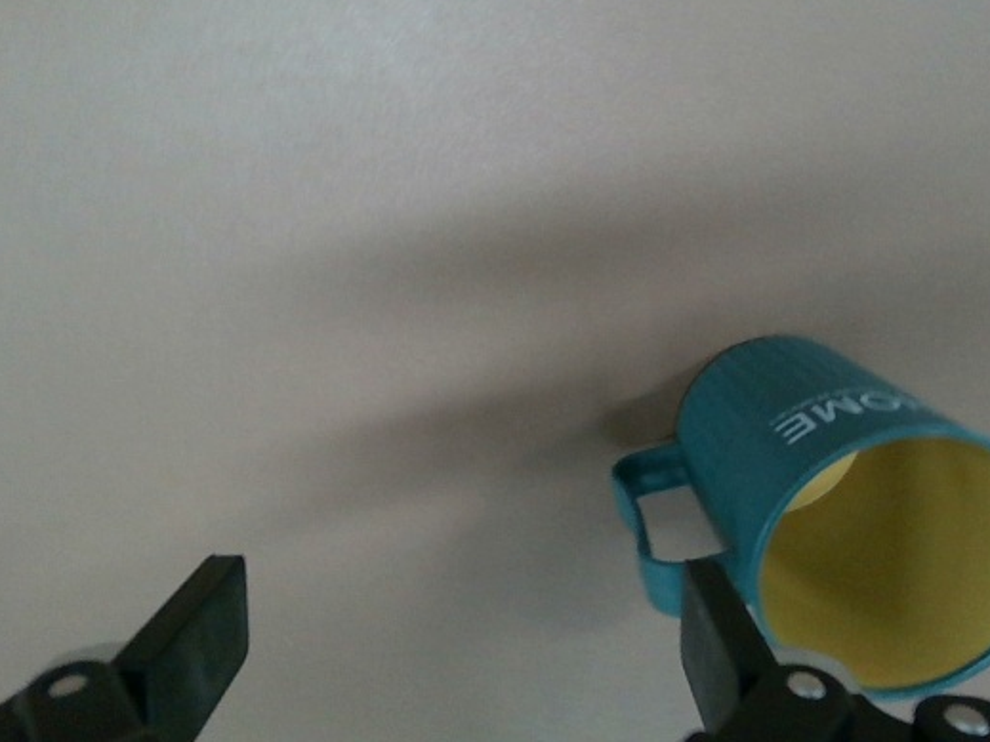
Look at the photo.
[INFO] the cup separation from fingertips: 16.6 cm
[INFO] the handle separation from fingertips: 12.0 cm
